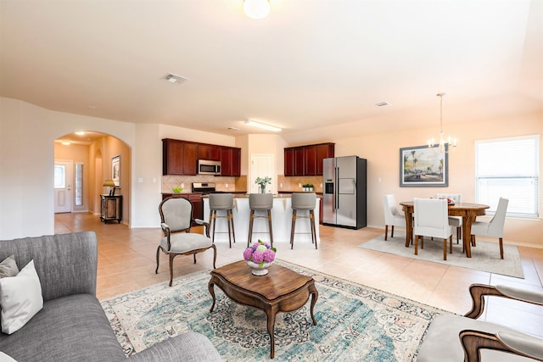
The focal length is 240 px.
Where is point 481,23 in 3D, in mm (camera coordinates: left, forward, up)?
(-2028, 2354, 1524)

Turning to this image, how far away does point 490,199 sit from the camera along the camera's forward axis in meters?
5.00

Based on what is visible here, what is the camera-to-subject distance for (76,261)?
167cm

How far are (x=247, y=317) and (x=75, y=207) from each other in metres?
10.9

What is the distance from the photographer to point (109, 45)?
2.75 metres

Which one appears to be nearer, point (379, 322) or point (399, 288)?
point (379, 322)

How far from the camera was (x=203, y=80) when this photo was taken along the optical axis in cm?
367

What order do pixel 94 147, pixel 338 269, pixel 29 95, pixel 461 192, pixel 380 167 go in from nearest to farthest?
pixel 338 269 < pixel 29 95 < pixel 461 192 < pixel 380 167 < pixel 94 147

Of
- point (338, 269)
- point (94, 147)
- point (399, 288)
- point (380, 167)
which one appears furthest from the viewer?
point (94, 147)

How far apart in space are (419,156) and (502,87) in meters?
2.11

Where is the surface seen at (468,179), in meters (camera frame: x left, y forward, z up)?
(-4.19, 5.18, 0.04)

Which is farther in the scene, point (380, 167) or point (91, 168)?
point (91, 168)

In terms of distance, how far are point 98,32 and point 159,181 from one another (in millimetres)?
4485

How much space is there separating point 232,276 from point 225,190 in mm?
6058

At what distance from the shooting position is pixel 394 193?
244 inches

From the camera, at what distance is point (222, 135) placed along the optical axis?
7.86 m

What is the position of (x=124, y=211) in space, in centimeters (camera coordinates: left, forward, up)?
(434, 718, -90)

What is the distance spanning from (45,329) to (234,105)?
4322 millimetres

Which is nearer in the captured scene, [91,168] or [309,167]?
[309,167]

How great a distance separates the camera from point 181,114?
551cm

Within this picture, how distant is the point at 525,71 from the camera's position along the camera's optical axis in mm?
3346

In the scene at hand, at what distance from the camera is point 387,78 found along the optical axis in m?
3.56

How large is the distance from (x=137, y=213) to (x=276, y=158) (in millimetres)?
4238
